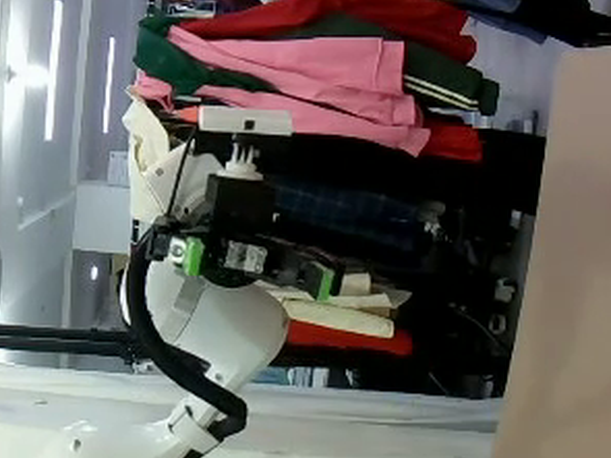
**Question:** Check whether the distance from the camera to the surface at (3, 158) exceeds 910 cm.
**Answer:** no

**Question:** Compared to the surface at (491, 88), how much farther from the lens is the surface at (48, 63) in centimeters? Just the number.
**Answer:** 261

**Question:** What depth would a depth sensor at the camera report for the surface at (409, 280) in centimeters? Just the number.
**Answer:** 210

